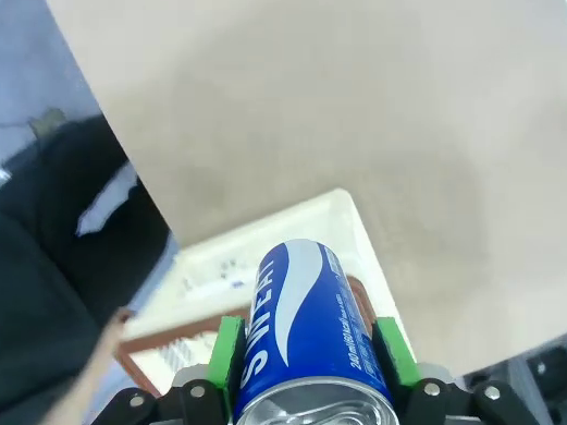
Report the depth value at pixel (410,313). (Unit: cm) Its depth is about 53.2 cm.
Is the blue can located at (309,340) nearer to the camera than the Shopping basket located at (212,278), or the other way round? The blue can is closest.
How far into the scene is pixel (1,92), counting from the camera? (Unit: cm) That's 138.0 cm.
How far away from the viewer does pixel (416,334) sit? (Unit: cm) Close to 54.5 cm.
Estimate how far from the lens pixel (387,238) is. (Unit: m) Roughly 0.491 m.
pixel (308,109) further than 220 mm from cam yes
